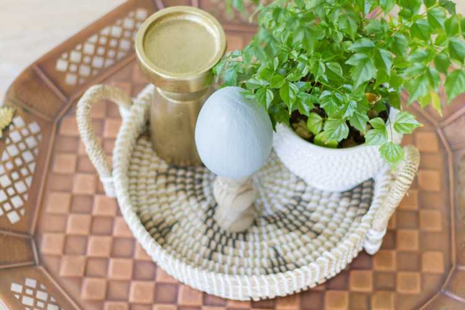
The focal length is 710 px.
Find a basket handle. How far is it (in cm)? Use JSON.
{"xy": [90, 134], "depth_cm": 74.6}
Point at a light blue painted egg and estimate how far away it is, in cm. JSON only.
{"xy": [233, 134], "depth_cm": 65.8}
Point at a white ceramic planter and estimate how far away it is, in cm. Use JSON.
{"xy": [330, 159], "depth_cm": 73.3}
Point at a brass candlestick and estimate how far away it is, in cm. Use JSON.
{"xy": [179, 75], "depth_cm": 70.4}
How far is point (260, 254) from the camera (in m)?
0.779
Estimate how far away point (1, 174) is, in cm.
82.9
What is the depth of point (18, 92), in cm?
87.3
